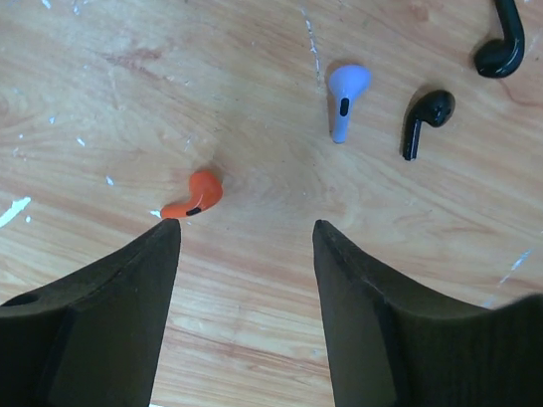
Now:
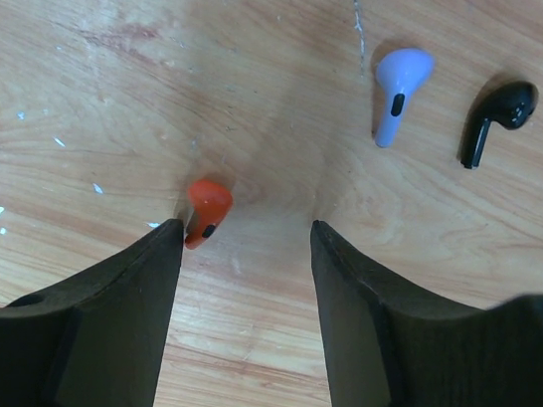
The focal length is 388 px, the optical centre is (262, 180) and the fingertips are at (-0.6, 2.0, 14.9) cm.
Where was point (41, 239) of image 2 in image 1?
[59, 226]
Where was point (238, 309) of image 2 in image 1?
[226, 291]
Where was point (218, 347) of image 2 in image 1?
[208, 329]
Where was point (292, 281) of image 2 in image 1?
[272, 263]
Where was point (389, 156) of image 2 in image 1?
[344, 151]
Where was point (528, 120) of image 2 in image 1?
[448, 120]
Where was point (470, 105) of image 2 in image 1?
[405, 110]
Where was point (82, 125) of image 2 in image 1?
[99, 128]
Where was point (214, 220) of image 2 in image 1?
[204, 206]
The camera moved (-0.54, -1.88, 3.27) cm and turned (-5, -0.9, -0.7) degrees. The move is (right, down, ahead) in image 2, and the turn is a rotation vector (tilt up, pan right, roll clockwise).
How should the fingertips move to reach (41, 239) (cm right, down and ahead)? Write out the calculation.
In image 1: (59, 226)
Lens distortion: small
Corrected for the turn = (59, 226) rotated by (5, 0.9, 0.7) degrees = (68, 189)
Parallax in y = 189 - 239 = -50 px
Pixels from centre = 189 - 180 = 9 px
Depth = (focal length * move down - pixels from centre * move ahead) / parallax = (388 * (-1.88) - 9 * 3.27) / (-50) = (-729.44 - 29.43) / (-50) = -758.87 / (-50) = 15.2 cm
Right of the camera = (x - centre x) * depth / focal length = (41 - 262) * 15.2 / 388 = -8.7 cm
Down from the camera = (y - centre y) * depth / focal length = (239 - 180) * 15.2 / 388 = 2.3 cm
From the fingertips = (right, down, depth) - fingertips = (-8.7, 2.3, 15.2) - (-0.6, 2.0, 14.9) = (-8.1, 0.3, 0.3) cm
Between the fingers? no
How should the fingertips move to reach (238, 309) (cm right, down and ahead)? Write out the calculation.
In image 1: (226, 291)
Lens distortion: small
Corrected for the turn = (226, 291) rotated by (5, 0.9, 0.7) degrees = (232, 255)
Parallax in y = 255 - 309 = -54 px
Pixels from centre = 255 - 180 = 75 px
Depth = (focal length * move down - pixels from centre * move ahead) / parallax = (388 * (-1.88) - 75 * 3.27) / (-54) = (-729.44 - 245.25) / (-54) = -974.69 / (-54) = 18.0 cm
Right of the camera = (x - centre x) * depth / focal length = (238 - 262) * 18.0 / 388 = -1.1 cm
Down from the camera = (y - centre y) * depth / focal length = (309 - 180) * 18.0 / 388 = 6.0 cm
From the fingertips = (right, down, depth) - fingertips = (-1.1, 6.0, 18.0) - (-0.6, 2.0, 14.9) = (-0.5, 4.0, 3.1) cm
Between the fingers? no
